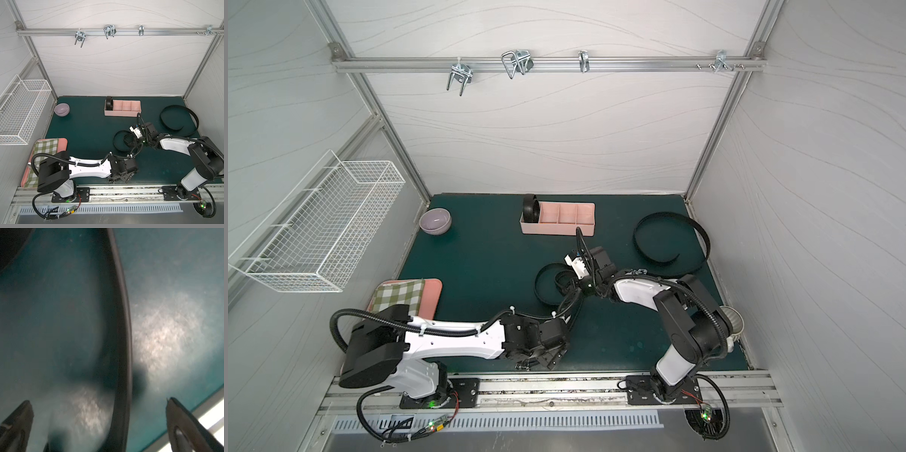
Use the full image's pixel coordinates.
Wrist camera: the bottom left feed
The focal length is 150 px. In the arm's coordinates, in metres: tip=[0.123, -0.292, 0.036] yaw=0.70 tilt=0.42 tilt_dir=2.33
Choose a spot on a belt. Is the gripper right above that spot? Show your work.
Belt: at (122, 336)
Going straight down, the gripper lands at: (95, 392)
Error right in the picture ≈ 0.021 m
Error up in the picture ≈ 0.044 m
Picture right, in the arm's axes = (cos(yaw), sin(yaw)) = (cos(0.70), sin(0.70)) = (0.765, 0.644)
Picture up, in the arm's axes = (-sin(yaw), cos(yaw)) = (-0.644, 0.765)
Move = error right · picture right + error up · picture up = 0.021 · (0.765, 0.644) + 0.044 · (-0.644, 0.765) = (-0.012, 0.047) m
New position = tip + move = (0.123, -0.292) + (-0.012, 0.047) = (0.111, -0.245) m
Distance to move = √((-0.012)² + 0.047²) = 0.049 m
Lined up (within 0.02 m)? 0.049 ≥ 0.02, so no
